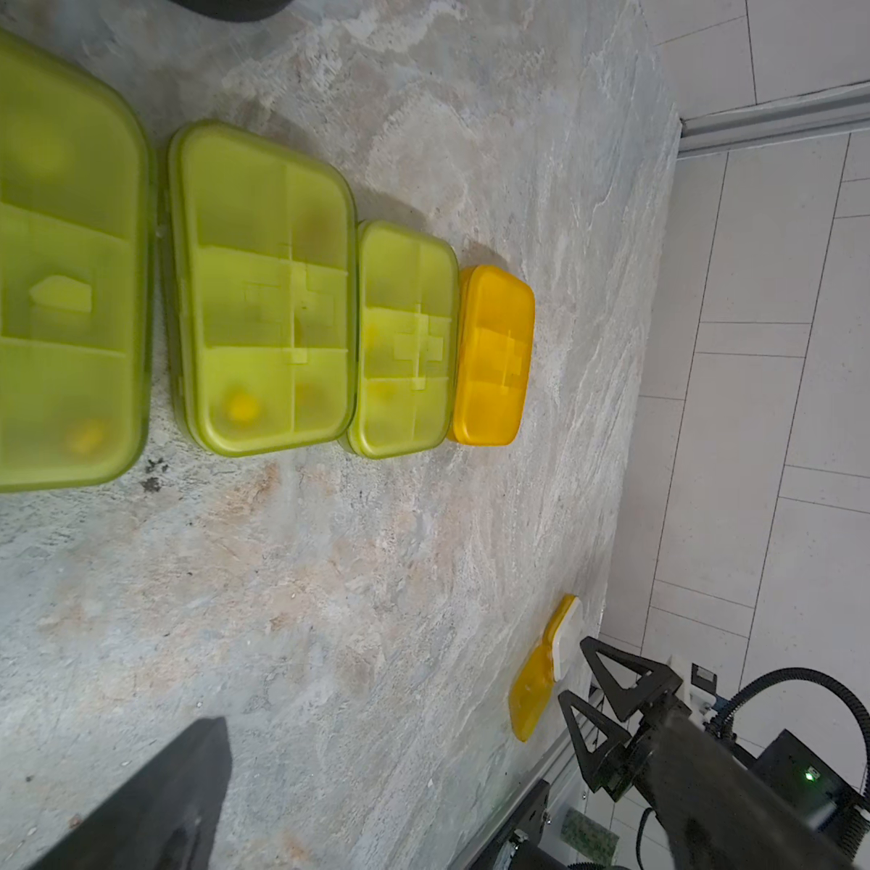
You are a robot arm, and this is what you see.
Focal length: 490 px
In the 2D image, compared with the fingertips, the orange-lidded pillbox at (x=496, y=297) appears higher.
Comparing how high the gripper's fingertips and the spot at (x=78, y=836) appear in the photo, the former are higher.
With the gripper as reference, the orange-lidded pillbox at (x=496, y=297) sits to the right.
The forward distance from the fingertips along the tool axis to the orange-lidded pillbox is 8 inches.
